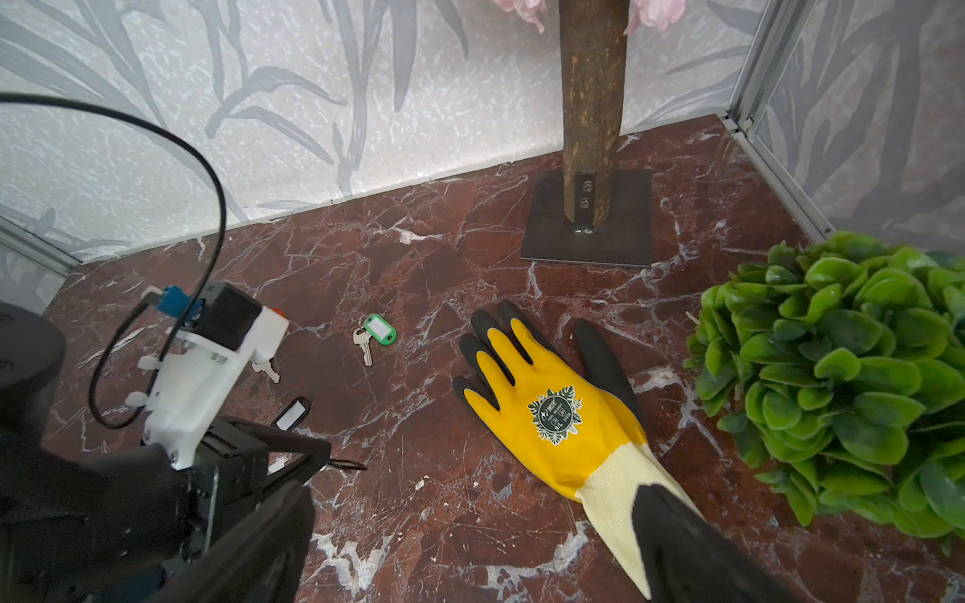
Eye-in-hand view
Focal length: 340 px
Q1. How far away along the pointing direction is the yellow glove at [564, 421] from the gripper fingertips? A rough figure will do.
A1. Roughly 15 cm.

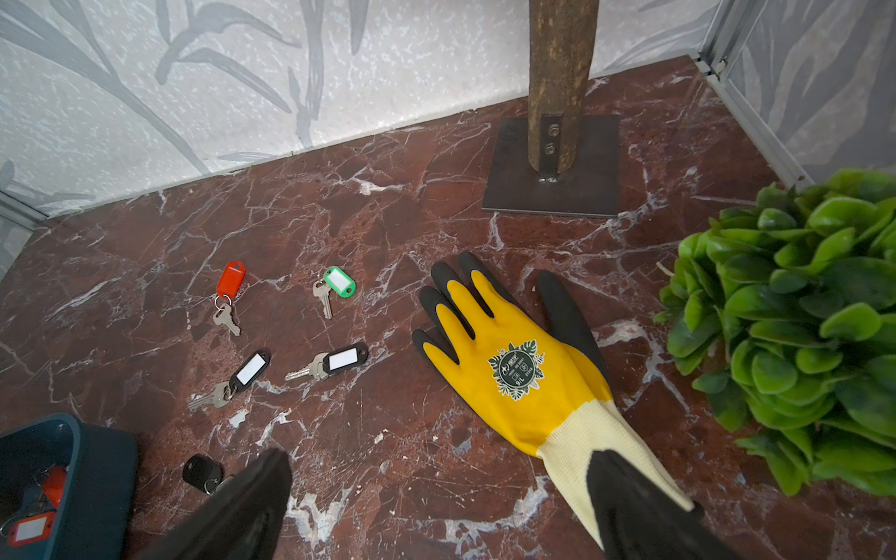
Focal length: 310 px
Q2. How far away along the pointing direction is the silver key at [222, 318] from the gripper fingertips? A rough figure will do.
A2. Roughly 26 cm.

